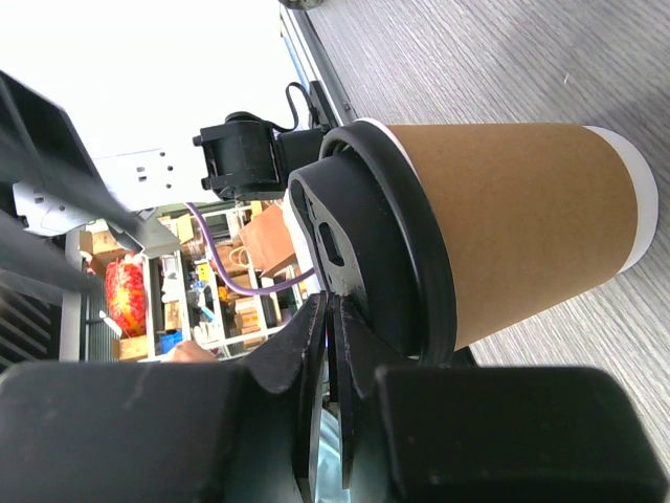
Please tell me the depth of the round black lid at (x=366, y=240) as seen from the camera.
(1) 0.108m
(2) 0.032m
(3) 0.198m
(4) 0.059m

(1)

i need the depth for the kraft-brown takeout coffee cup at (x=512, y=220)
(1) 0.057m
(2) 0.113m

(2)

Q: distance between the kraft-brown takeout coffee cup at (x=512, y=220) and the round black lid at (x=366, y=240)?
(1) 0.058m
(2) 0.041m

(2)

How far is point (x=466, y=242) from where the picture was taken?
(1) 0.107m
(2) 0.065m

(1)

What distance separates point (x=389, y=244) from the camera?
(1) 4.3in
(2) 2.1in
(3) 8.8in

(1)

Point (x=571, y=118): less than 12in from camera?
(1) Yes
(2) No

(1)

